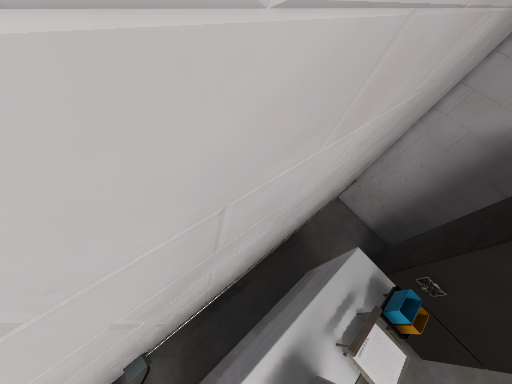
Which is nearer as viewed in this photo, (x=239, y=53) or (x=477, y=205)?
(x=239, y=53)

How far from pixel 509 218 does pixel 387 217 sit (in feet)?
3.673

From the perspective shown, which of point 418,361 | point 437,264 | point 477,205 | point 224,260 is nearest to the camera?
point 224,260

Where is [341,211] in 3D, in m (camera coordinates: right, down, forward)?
(1.074, 0.245, 2.548)

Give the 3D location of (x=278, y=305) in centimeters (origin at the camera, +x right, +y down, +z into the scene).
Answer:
(17.7, 89.4, 159.8)

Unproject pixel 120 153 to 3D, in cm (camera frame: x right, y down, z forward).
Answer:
(-6.9, -2.0, 10.4)

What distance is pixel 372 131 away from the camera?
1.887 ft

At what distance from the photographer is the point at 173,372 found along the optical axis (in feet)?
4.697

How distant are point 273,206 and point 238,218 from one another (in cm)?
13.5

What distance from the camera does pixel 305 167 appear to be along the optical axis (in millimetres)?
378

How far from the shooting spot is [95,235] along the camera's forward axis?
138mm

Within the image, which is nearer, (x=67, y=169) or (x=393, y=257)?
(x=67, y=169)

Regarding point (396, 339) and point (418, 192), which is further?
point (418, 192)

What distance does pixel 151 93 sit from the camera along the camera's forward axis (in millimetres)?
91

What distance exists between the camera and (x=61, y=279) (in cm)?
15.0

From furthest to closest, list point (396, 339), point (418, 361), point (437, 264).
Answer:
point (418, 361) → point (437, 264) → point (396, 339)

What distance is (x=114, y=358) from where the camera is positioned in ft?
1.983

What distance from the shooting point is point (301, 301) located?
120.2cm

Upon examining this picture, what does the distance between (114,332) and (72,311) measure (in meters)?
0.236

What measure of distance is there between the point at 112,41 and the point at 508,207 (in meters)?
1.996

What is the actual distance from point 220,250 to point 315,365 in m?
0.896

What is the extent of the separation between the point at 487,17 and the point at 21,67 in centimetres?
76.0

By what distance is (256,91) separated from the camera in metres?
0.135
